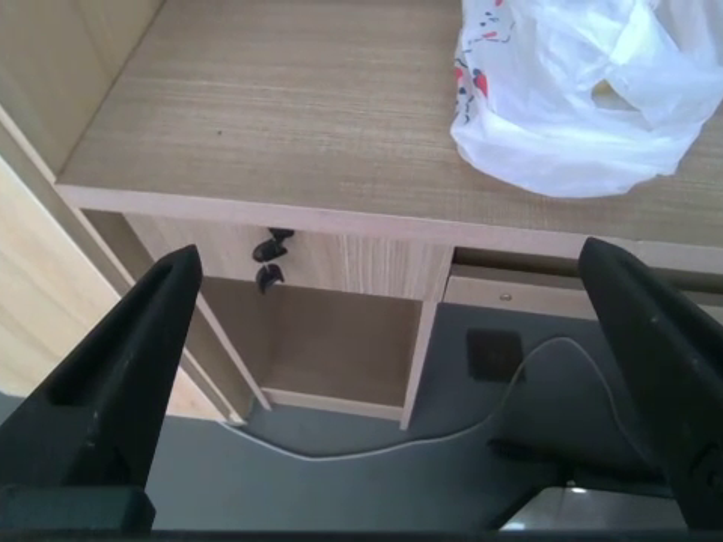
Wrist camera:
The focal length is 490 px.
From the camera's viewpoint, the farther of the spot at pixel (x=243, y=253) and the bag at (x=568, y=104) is the spot at pixel (x=243, y=253).
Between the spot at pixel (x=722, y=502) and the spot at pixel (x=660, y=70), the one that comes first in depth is the spot at pixel (x=722, y=502).
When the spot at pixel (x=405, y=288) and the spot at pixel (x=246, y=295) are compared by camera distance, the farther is the spot at pixel (x=246, y=295).
